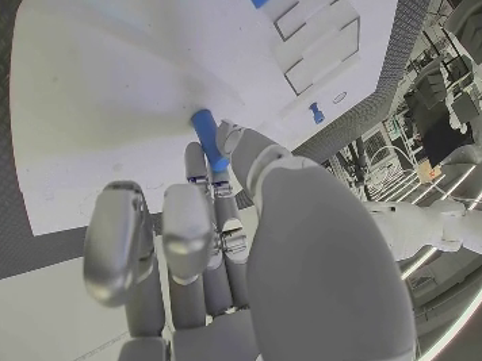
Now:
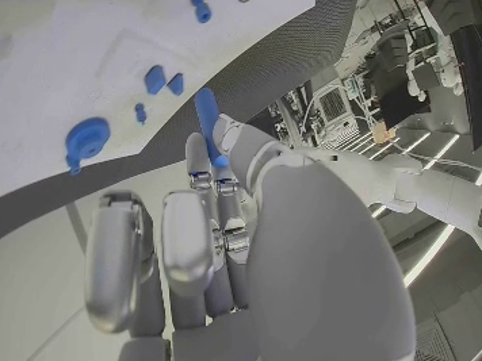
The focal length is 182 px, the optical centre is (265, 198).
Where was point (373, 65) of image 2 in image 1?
[412, 103]
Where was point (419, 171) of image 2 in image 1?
[463, 212]
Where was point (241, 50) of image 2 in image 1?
[323, 127]
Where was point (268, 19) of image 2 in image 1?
[346, 106]
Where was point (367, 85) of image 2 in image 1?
[408, 124]
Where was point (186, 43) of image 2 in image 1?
[294, 128]
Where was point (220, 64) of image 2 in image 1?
[307, 137]
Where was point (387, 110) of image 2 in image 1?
[430, 147]
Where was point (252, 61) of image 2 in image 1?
[327, 132]
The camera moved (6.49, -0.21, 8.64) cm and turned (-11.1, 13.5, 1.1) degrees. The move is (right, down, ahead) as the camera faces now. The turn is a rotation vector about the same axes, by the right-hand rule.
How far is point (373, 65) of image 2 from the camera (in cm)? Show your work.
Match in image 1: (412, 103)
Lens distortion: too large to triangulate
Estimated depth ≈ 216.4 cm
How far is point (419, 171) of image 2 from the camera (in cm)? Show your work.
Match in image 1: (463, 212)
Lens distortion: too large to triangulate
Estimated depth ≈ 33.8 cm
